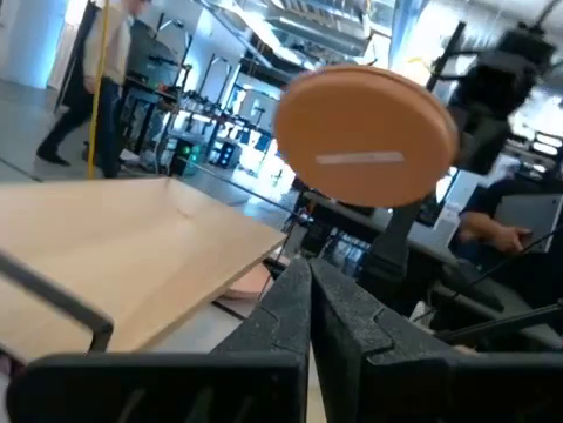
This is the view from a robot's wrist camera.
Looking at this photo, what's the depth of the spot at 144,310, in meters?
About 0.229 meters
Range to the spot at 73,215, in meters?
About 0.309 meters
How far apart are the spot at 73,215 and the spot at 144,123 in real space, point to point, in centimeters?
About 400.3 centimeters
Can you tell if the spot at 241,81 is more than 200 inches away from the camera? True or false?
False
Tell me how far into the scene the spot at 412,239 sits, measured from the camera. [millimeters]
About 1042 millimeters
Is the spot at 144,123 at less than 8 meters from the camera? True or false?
True
